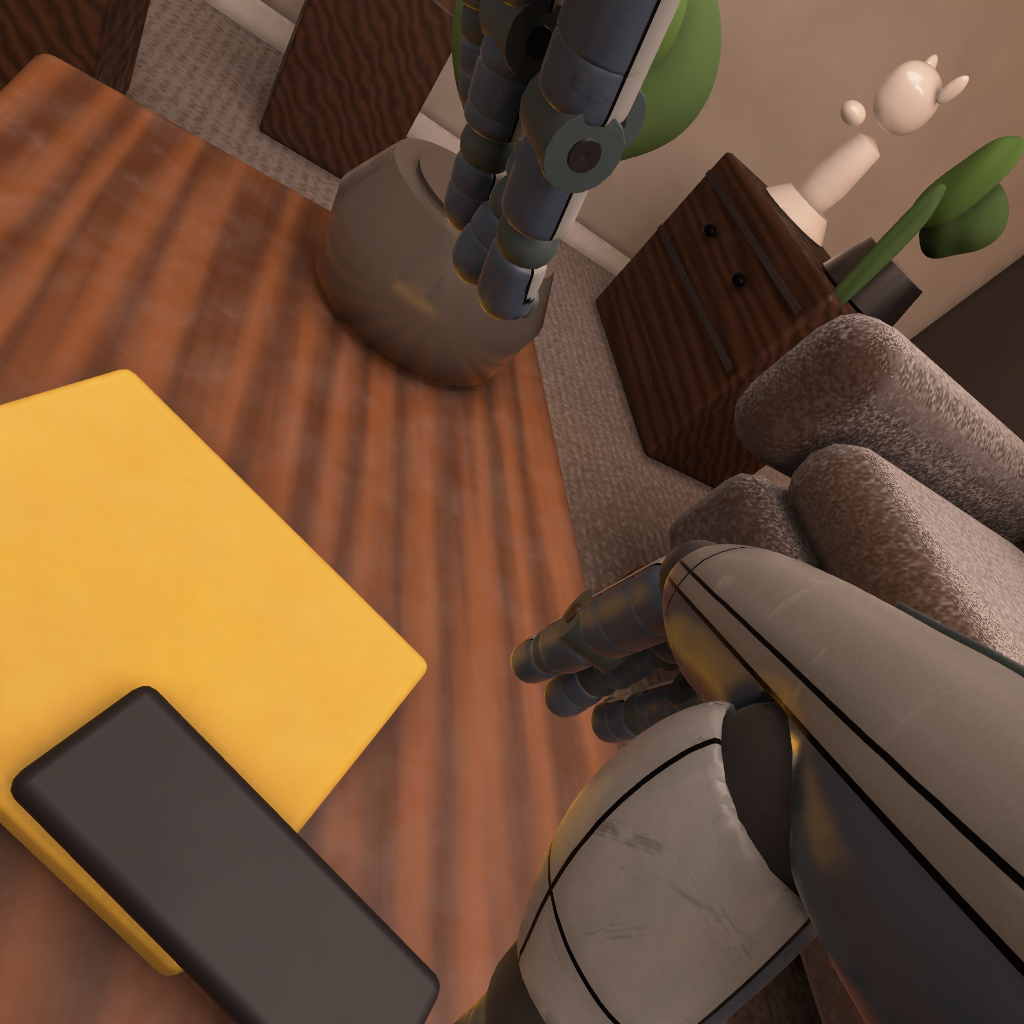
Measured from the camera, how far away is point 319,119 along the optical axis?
183.6cm

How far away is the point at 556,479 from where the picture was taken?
0.747 m

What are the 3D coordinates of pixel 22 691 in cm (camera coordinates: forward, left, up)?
(30.6, 23.3, -8.5)

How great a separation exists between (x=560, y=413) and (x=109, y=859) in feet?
5.859

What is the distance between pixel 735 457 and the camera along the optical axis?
7.227 ft

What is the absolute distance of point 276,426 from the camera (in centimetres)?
53.6

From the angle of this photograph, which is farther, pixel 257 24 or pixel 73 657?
pixel 257 24

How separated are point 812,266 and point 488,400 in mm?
1486

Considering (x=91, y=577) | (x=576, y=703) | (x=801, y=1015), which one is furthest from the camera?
(x=801, y=1015)

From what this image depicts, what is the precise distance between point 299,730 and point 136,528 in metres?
0.155

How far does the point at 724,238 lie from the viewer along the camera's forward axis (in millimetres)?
2138

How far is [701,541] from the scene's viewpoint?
13.3 centimetres

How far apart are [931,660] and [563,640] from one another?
10.2 cm

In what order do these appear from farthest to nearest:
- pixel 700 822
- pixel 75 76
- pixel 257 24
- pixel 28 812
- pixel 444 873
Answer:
pixel 257 24 > pixel 75 76 > pixel 444 873 > pixel 28 812 > pixel 700 822

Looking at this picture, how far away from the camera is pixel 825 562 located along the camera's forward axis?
1.108 meters

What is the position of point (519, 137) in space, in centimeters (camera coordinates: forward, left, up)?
(15.1, -0.2, 8.8)

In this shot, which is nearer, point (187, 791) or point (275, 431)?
point (187, 791)

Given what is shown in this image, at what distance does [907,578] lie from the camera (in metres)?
0.979

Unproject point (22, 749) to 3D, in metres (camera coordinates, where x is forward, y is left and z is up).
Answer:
(0.293, 0.223, -0.108)

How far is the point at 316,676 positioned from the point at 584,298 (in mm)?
2496

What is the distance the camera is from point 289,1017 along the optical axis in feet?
0.925

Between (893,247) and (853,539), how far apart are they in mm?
1007

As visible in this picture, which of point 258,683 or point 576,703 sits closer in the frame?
point 576,703
